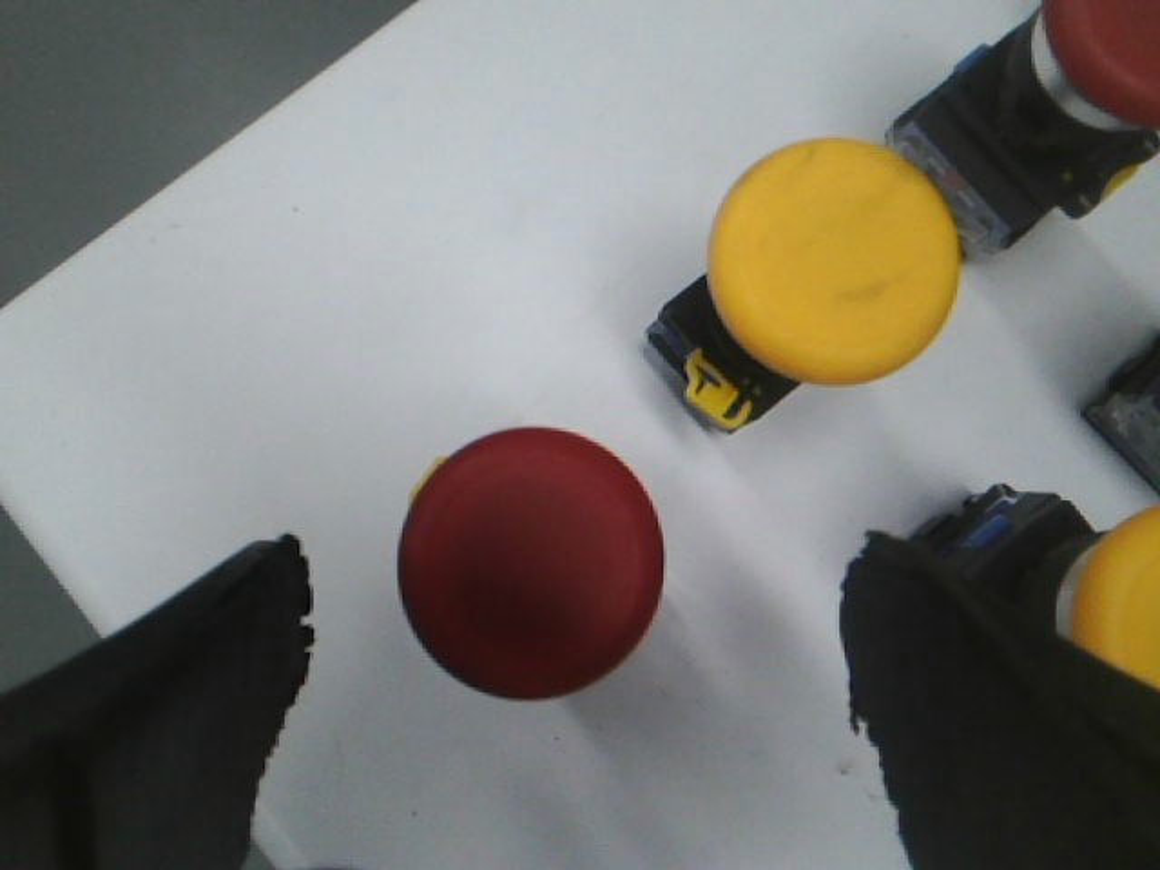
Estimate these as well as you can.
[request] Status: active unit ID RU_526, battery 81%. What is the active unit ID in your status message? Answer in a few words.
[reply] RU_526
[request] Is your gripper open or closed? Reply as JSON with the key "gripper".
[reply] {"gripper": "open"}
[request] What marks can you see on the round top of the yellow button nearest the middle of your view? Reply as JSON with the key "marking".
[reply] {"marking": "faint dark smudges"}
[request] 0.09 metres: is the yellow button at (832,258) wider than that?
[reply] Nope.
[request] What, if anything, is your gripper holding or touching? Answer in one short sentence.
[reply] My gripper doesn't appear to be holding anything.
